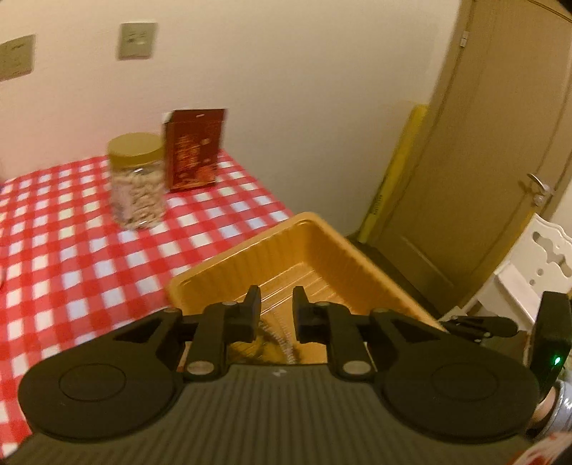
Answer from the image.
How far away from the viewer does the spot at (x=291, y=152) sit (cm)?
~96.5 cm
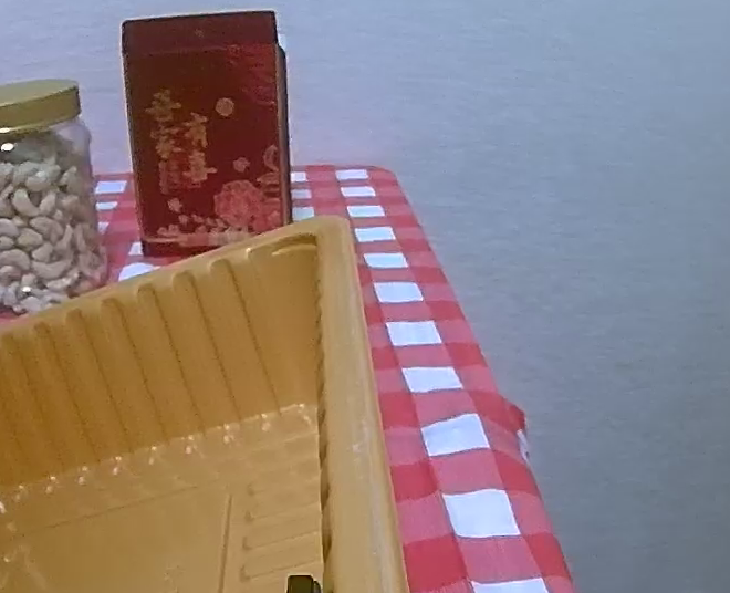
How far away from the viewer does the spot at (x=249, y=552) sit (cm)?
~22.8 cm
